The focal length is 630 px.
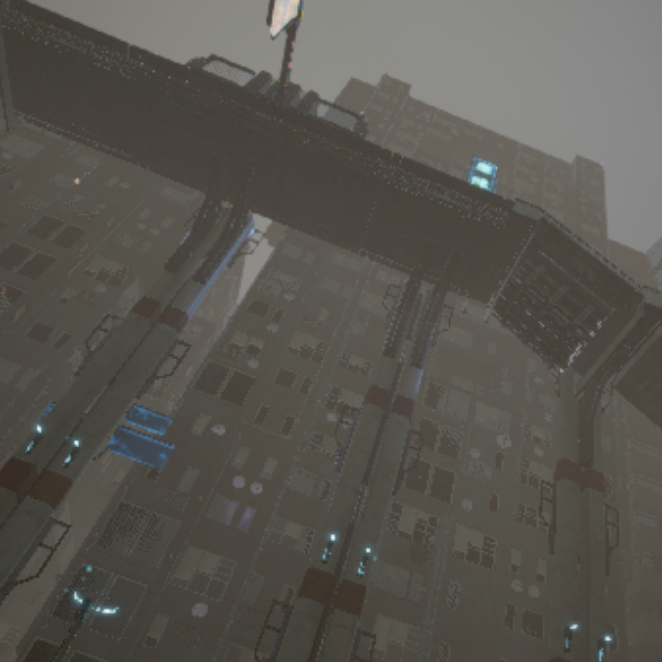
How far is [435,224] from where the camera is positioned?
29.6 meters

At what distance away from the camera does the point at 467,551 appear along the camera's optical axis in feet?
101

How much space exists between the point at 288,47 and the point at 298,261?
576 inches

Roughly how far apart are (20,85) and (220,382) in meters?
16.6

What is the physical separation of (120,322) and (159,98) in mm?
10445

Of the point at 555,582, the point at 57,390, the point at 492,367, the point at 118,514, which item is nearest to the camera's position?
the point at 555,582

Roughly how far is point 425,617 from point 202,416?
46.5 feet

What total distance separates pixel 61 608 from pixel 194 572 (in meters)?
5.37

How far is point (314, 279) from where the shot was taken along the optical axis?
137ft

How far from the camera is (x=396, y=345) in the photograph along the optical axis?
96.1 feet

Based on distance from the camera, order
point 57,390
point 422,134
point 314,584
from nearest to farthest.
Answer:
point 314,584, point 57,390, point 422,134

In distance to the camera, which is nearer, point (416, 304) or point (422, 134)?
point (416, 304)

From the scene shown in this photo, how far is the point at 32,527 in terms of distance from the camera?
2012 centimetres

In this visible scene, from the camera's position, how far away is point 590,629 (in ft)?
71.1

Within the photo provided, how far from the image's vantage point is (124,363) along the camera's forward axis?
2597 centimetres

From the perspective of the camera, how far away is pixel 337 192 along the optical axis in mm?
30110

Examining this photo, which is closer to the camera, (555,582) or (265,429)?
(555,582)

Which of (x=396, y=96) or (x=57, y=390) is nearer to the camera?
(x=57, y=390)

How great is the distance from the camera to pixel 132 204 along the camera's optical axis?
42.5 metres

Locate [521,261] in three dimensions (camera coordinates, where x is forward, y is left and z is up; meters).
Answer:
(29.70, -9.25, 3.28)

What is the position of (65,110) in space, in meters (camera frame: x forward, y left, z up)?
(31.71, 12.39, 10.30)

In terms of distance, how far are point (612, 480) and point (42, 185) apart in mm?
39566

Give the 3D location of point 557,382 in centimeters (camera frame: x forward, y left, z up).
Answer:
(3105, -1163, -269)
